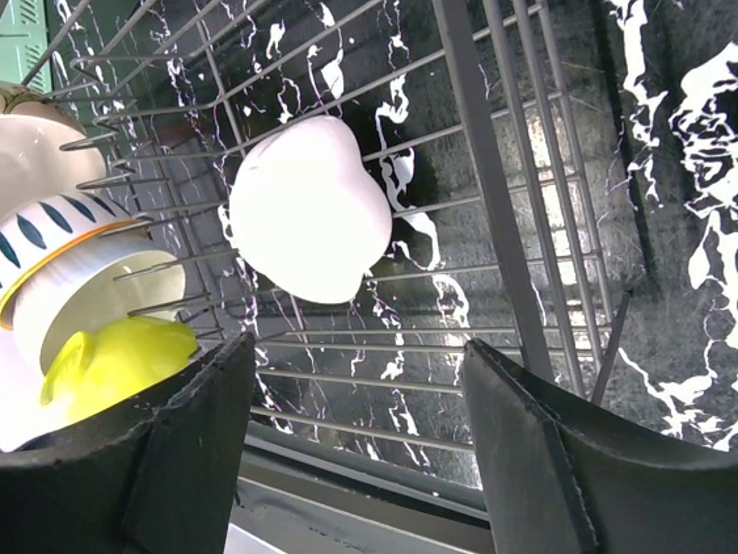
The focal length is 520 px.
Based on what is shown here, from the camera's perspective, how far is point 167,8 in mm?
341

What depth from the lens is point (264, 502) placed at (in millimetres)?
522

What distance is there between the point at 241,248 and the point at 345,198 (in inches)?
2.61

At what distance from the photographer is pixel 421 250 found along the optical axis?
27.6 centimetres

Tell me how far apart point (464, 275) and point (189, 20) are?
24.5cm

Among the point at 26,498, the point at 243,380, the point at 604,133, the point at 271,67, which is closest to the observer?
the point at 26,498

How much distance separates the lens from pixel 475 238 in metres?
0.252

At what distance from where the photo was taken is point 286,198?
0.797ft

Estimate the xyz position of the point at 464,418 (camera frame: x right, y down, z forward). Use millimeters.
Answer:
(56, 82, 300)

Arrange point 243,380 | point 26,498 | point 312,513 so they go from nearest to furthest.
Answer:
point 26,498 → point 243,380 → point 312,513

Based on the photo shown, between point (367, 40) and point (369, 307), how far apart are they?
15.1 centimetres

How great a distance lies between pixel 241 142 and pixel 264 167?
0.104 m

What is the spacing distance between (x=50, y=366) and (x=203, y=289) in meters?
0.167

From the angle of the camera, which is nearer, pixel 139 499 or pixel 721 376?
pixel 139 499

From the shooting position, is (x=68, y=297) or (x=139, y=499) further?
(x=68, y=297)

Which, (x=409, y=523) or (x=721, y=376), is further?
(x=409, y=523)

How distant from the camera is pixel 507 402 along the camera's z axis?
10.1cm

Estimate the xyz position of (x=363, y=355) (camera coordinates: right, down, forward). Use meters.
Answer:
(-0.004, 0.051, 0.339)

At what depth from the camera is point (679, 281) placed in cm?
19.9

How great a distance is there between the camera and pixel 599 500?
0.205ft

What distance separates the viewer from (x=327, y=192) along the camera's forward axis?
0.236 meters

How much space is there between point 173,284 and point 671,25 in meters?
0.298

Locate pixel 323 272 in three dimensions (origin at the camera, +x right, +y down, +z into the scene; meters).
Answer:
(-0.023, -0.002, 0.254)
